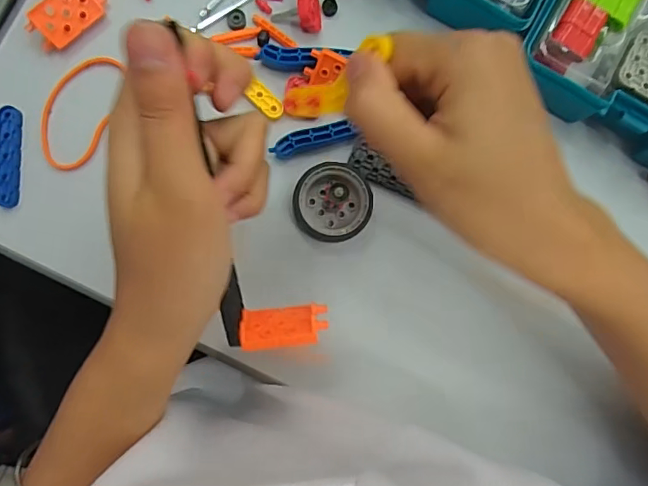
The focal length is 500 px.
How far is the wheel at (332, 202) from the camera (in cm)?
31.5
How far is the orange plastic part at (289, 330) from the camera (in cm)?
25.5
